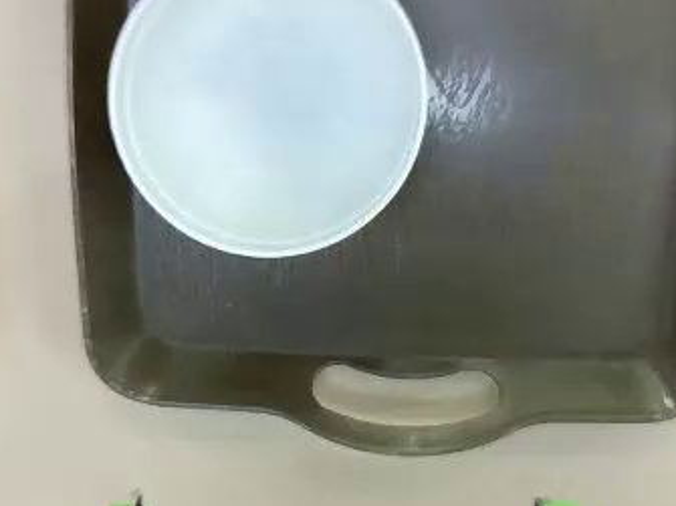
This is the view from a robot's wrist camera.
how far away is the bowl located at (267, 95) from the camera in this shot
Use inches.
11.9 inches.
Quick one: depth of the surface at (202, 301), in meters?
0.330 meters.
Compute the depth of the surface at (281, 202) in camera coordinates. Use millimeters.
294 millimeters.
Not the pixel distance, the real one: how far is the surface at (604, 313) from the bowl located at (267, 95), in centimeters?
18.0 centimeters.
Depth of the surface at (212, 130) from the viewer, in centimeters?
29.6 centimeters.
